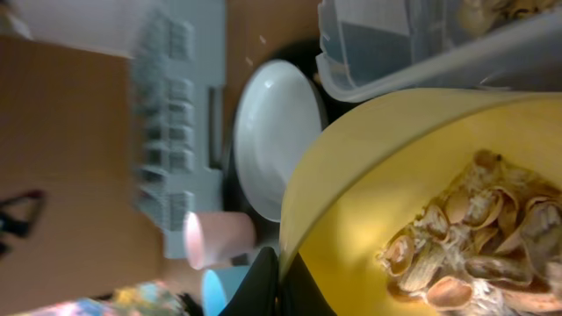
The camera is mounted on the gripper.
Estimate depth: the spot at (x=244, y=146). Measure in centimeters. Digits only.
=> 41.2
Tell me how far it is between the spot at (x=23, y=260) and the spot at (x=176, y=270). Measure in centimeters. Digits only.
=> 47.9
How far from the camera would you say the spot at (x=176, y=270) is? Measure in centimeters. Digits only.
=> 76.4
Estimate the distance that separates the spot at (x=244, y=146) and the spot at (x=91, y=103). Measure in centimeters. Digits only.
=> 78.7
camera to the spot at (x=23, y=260) distance pls
Measure in centimeters. Digits only.
=> 82.8
